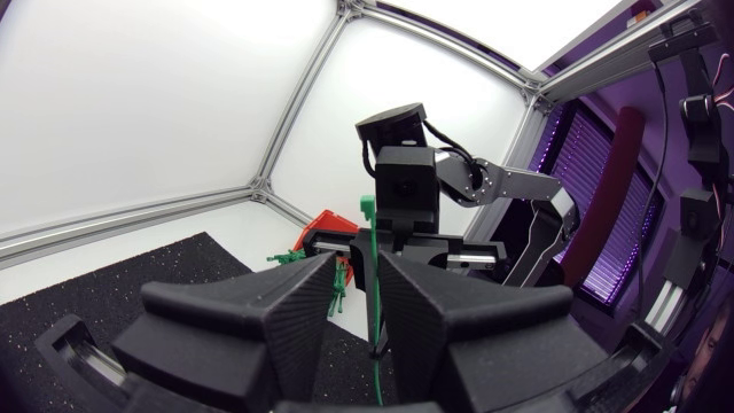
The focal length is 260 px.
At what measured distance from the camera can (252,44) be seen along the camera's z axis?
0.530 m

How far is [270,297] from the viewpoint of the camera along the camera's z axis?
0.152ft

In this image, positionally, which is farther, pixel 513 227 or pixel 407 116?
pixel 513 227

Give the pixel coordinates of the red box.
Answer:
(325, 225)

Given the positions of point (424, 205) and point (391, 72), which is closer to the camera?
point (424, 205)

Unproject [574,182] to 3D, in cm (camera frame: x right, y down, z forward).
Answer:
(230.8, -4.4, 204.8)

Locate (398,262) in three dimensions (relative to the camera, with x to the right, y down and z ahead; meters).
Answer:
(0.014, 0.025, 0.084)

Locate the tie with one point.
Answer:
(375, 286)

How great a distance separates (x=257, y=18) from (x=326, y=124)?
424 millimetres

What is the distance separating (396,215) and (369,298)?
2.84 inches

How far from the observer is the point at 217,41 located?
427mm

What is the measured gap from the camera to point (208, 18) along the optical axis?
1.193ft

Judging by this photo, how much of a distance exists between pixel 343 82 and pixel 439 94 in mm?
317

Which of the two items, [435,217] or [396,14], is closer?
[435,217]

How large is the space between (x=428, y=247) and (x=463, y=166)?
132 mm

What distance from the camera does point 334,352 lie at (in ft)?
1.302

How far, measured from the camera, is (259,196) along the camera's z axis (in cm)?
86.5

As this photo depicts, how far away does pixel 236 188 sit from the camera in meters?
0.786

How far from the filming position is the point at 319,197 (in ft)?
2.871
